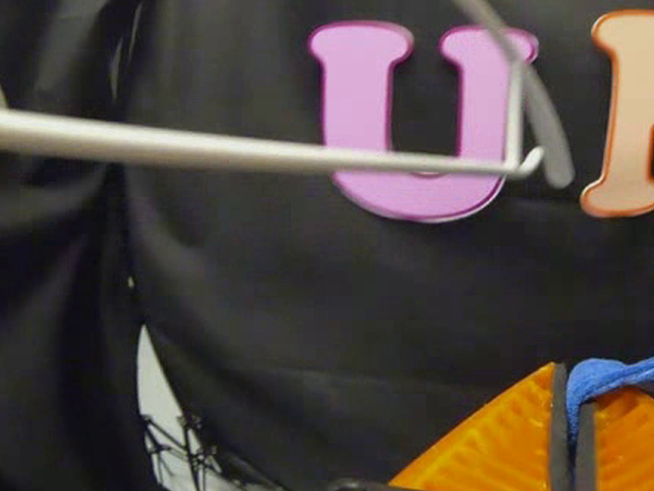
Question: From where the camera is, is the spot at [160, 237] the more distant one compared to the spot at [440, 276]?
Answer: yes

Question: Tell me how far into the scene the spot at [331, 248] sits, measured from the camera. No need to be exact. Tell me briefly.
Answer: Seen from the camera, the spot at [331, 248] lies at a depth of 745 millimetres.

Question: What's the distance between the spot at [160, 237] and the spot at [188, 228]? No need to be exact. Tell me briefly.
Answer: Straight-line distance, the spot at [160, 237] to the spot at [188, 228]: 67 millimetres.

